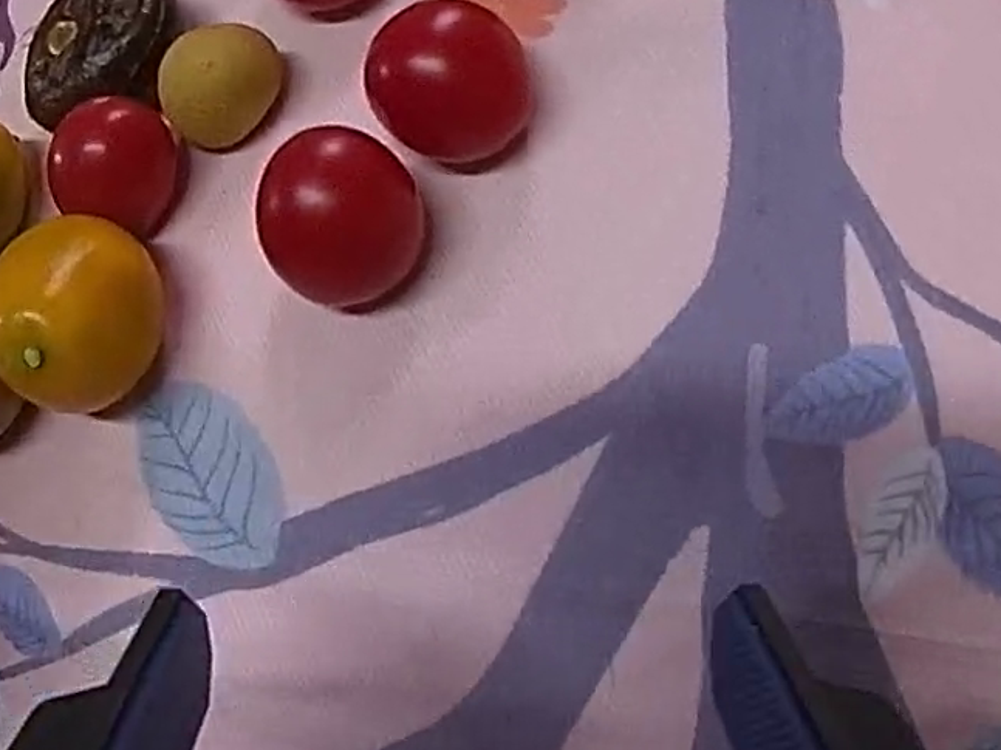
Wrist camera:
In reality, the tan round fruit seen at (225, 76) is 0.027 m wide.
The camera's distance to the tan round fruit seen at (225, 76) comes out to 0.185 m.
